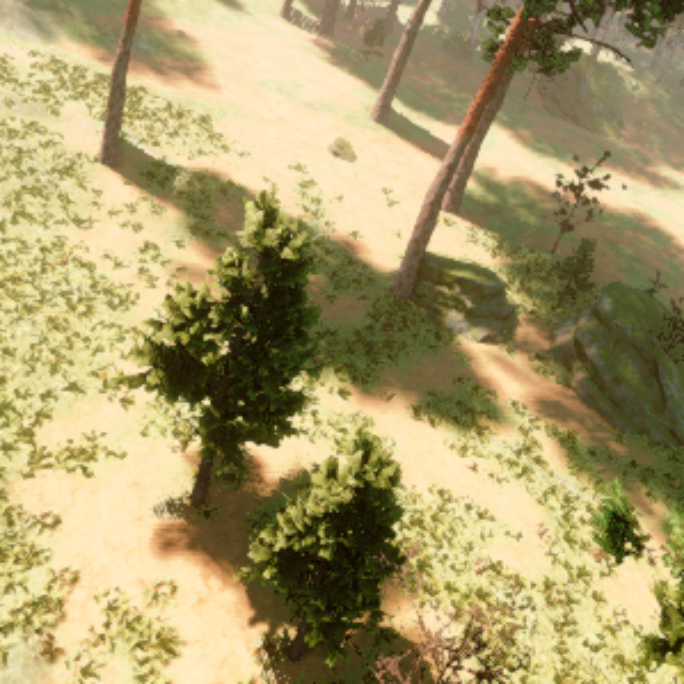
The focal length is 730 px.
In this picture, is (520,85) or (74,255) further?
(520,85)

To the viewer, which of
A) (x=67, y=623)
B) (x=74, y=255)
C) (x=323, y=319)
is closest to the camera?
(x=67, y=623)

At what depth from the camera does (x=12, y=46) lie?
33.9 m

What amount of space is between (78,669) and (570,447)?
59.0 feet

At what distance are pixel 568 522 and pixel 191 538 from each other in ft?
39.0

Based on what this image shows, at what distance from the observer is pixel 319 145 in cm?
4008

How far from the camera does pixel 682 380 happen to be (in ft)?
101

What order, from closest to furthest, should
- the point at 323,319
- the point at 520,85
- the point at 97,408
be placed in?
the point at 97,408
the point at 323,319
the point at 520,85

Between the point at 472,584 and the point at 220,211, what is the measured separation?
18105 mm

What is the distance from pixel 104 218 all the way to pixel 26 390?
925 cm

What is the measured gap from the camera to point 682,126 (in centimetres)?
6386

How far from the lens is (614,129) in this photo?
5907cm

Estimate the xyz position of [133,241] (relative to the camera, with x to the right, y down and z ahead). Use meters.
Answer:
(-8.01, -4.10, 28.46)

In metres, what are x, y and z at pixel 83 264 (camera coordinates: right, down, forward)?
(-9.11, -2.97, 26.31)

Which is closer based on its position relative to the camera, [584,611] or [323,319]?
[584,611]

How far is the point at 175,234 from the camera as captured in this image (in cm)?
2933

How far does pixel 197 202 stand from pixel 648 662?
2335 centimetres

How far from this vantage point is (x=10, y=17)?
116 ft

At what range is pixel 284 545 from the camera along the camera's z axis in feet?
50.2

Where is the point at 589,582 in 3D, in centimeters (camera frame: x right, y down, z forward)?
(727, 670, 2292)

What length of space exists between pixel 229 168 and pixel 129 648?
75.4 ft

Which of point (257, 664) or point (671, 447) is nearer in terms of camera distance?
point (257, 664)

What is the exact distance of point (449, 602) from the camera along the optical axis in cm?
2007
